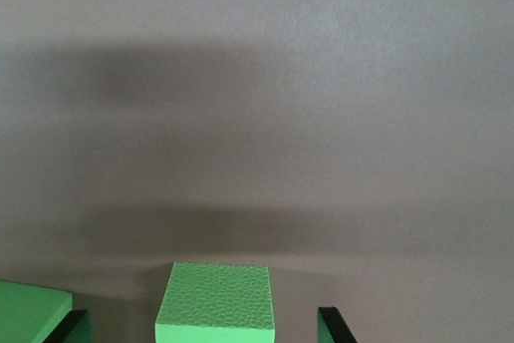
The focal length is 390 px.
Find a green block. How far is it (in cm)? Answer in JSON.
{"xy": [215, 318], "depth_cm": 20.2}
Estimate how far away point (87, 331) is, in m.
0.145
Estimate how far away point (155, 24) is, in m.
0.205
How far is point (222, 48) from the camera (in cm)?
20.8
